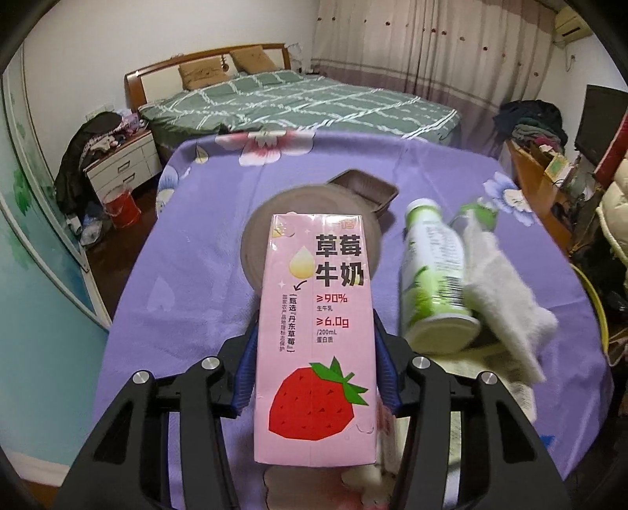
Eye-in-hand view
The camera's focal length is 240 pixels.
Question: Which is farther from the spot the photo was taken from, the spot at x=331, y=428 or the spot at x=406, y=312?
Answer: the spot at x=406, y=312

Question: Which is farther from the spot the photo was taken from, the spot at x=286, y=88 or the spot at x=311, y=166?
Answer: the spot at x=286, y=88

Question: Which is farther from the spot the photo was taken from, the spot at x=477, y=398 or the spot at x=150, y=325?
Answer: the spot at x=150, y=325

